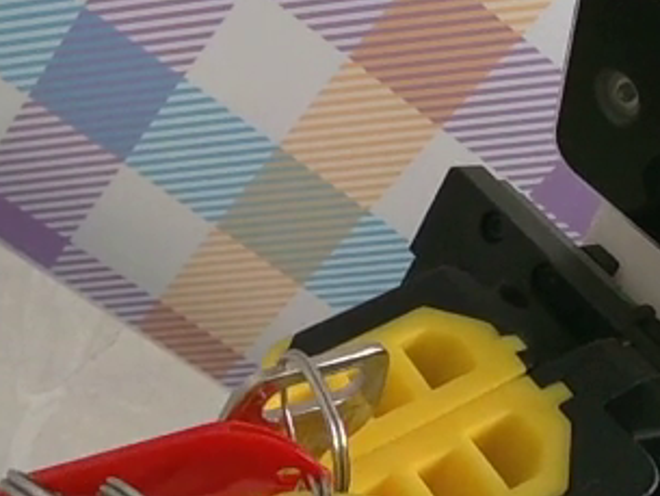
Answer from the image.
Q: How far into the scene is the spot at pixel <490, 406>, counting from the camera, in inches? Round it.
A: 5
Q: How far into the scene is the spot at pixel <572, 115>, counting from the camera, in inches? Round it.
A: 6
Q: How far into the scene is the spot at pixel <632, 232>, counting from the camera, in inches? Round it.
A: 6
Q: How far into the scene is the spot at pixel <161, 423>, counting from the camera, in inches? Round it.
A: 23
